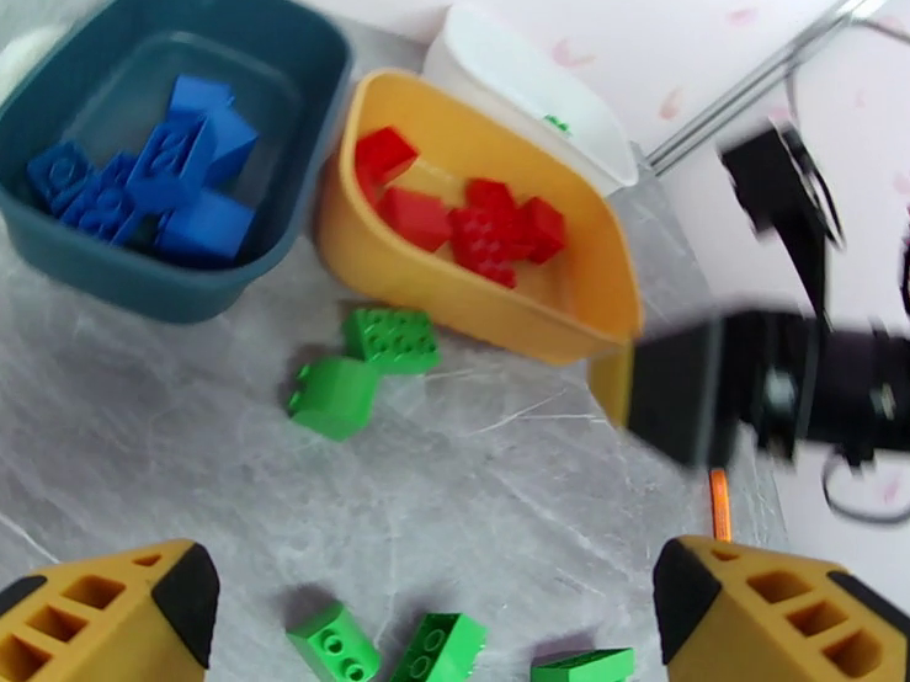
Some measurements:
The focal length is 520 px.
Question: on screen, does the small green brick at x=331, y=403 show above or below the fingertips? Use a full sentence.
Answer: In the image, the small green brick at x=331, y=403 is above the fingertips.

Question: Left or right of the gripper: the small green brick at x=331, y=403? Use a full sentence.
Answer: To center on the small green brick at x=331, y=403, the arm must translate left.

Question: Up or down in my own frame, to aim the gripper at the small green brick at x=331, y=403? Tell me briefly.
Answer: It's down.

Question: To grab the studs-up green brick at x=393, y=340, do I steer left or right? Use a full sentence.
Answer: With the gripper as reference, the studs-up green brick at x=393, y=340 sits to the left.

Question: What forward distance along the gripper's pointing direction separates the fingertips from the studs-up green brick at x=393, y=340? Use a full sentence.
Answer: In the gripper's forward direction, the gap from the tips to the studs-up green brick at x=393, y=340 measures 7.3 inches.

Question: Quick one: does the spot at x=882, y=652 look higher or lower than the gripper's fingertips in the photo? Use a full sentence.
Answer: In the photo, the spot at x=882, y=652 appears lower than the gripper's fingertips.

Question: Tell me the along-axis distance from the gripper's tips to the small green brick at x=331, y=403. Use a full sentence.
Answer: Projected onto the approach axis, the distance from the fingertips to the small green brick at x=331, y=403 comes to 5.2 inches.

